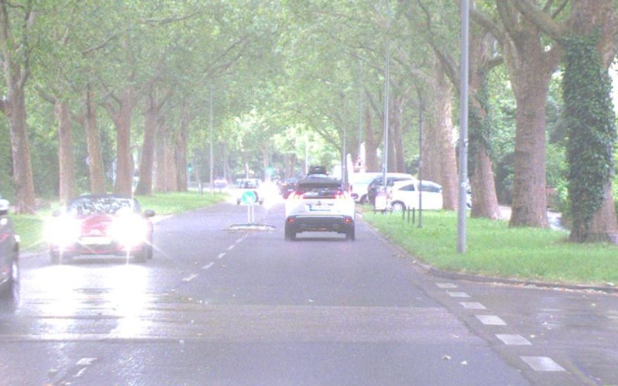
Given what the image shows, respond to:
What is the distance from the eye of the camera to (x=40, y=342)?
2115 centimetres

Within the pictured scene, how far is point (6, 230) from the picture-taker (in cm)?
2416

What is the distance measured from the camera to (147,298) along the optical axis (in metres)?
28.2

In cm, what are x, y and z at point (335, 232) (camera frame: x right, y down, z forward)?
(67, 99, 6137)

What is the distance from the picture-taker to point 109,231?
44.4 m

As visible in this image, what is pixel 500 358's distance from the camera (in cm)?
2024

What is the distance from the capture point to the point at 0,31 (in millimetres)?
75811

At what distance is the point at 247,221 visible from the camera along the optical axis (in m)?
73.9

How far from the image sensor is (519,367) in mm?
19482

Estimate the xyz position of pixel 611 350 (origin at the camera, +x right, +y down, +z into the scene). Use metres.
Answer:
(2.64, 1.37, 21.34)

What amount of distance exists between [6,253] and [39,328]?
5.01 feet

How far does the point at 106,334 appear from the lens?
22.1 m

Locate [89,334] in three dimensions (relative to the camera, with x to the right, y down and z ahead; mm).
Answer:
(-1972, 1271, 22133)
